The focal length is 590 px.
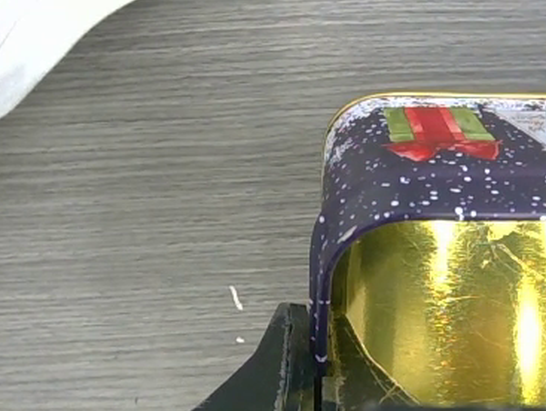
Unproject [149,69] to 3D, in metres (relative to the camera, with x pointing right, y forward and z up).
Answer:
(-0.051, 0.254, 0.056)

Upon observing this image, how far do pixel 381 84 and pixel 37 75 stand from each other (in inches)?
5.17

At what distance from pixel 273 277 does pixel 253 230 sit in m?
0.022

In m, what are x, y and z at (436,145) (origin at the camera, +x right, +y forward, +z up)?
(0.031, 0.109, 0.011)

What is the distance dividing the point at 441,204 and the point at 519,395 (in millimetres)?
109

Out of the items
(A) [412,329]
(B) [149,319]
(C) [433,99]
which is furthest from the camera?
(B) [149,319]

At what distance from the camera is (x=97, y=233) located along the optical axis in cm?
25.1

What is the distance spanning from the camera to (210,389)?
24.4 cm

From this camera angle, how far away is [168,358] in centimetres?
24.6

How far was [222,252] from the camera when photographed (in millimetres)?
248

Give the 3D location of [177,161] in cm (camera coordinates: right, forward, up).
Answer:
(-3.9, 25.1, 1.8)

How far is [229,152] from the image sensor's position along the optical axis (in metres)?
0.250

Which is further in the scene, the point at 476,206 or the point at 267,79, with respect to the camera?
the point at 267,79

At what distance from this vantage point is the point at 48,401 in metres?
0.247

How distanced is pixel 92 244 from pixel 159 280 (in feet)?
0.103

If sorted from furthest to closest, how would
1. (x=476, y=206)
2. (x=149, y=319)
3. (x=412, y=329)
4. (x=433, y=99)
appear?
1. (x=149, y=319)
2. (x=412, y=329)
3. (x=433, y=99)
4. (x=476, y=206)

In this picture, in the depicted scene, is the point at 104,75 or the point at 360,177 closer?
the point at 360,177

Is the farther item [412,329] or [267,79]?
[267,79]

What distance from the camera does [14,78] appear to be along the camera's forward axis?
0.650 feet

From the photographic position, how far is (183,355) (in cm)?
24.6

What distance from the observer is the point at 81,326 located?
24.9cm

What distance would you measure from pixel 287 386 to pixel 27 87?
0.156 meters

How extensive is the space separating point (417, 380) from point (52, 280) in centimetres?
15.8
